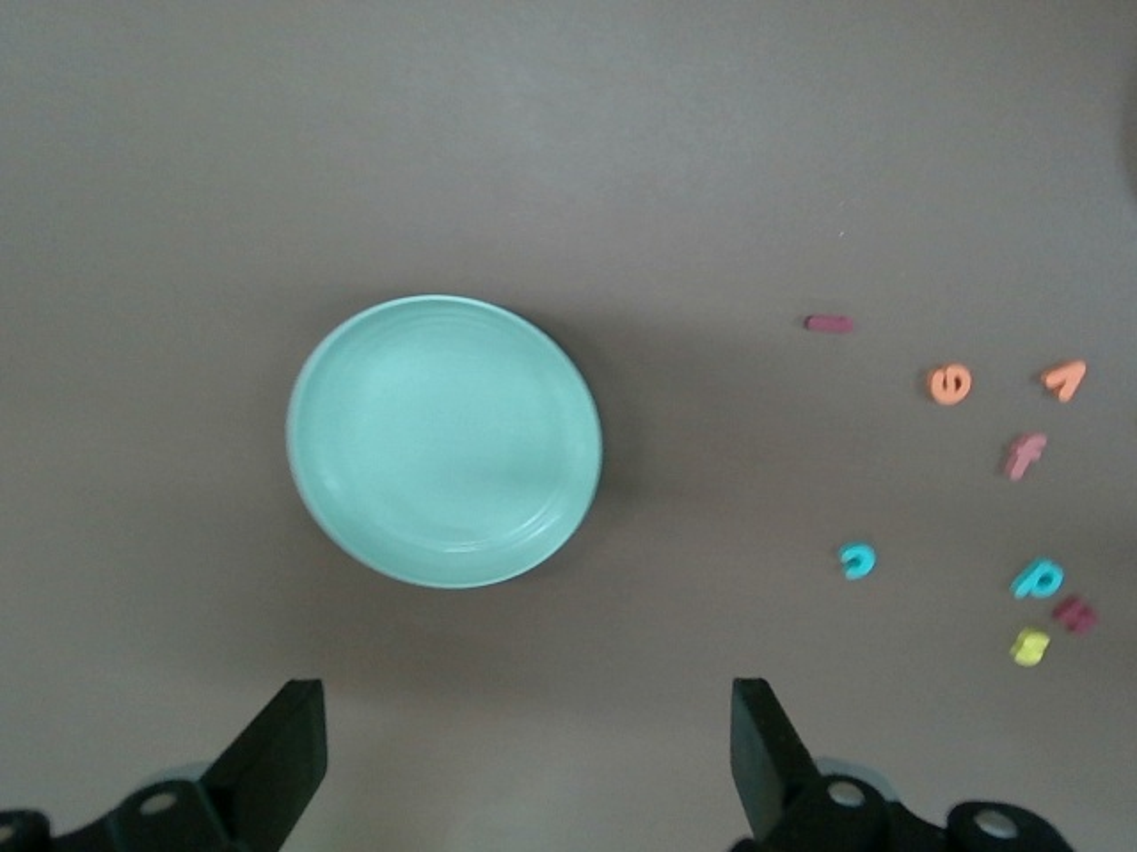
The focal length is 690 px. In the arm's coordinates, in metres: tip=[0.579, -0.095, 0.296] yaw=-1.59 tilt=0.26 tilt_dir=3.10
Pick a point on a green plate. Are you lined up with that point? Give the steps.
Green plate: pixel (443, 442)
Spot straight below the gripper: (559, 378)
Offset right in the picture ~ -0.078 m
Offset up in the picture ~ -0.047 m
Picture right, in the arm's axes = (cos(yaw), sin(yaw)) = (cos(-1.59), sin(-1.59)) = (-0.019, -1.000)
Picture up, in the arm's axes = (-sin(yaw), cos(yaw)) = (1.000, -0.019)
Move = offset right * picture right + offset up * picture up = -0.078 * (-0.019, -1.000) + (-0.047) * (1.000, -0.019) = (-0.046, 0.079) m
Target = tip + move = (0.579, -0.095) + (-0.046, 0.079) = (0.533, -0.016) m
Length of the move = sqrt((-0.046)**2 + 0.079**2) = 0.091 m
Lined up (within 0.02 m)? 0.091 >= 0.02, so no
